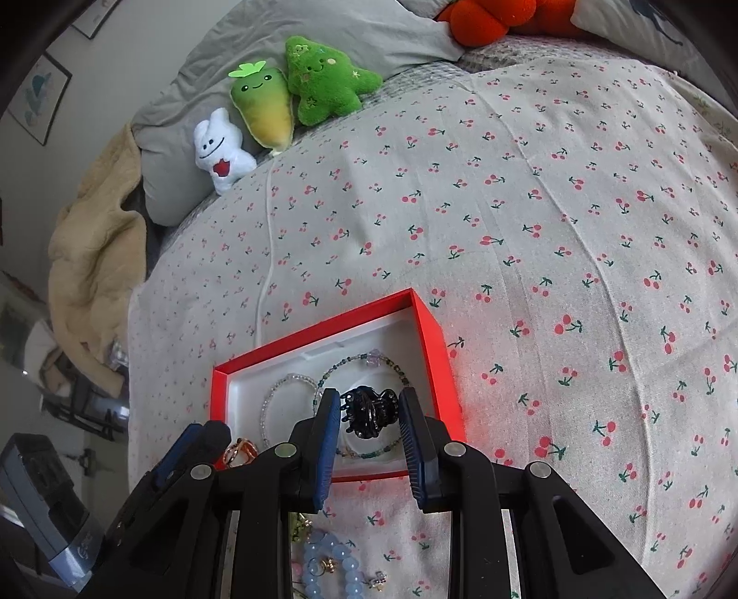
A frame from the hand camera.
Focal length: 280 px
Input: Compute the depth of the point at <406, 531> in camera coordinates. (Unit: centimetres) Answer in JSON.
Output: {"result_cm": 14.2}
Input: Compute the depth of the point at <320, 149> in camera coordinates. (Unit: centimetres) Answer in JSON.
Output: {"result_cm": 30.6}
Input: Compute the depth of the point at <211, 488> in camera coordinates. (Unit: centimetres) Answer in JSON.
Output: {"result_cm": 5.8}
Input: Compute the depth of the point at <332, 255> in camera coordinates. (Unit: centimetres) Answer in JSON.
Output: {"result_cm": 26.3}
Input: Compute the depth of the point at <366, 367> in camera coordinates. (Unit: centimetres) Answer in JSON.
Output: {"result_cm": 16.7}
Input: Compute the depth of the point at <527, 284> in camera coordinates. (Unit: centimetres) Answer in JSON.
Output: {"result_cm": 16.6}
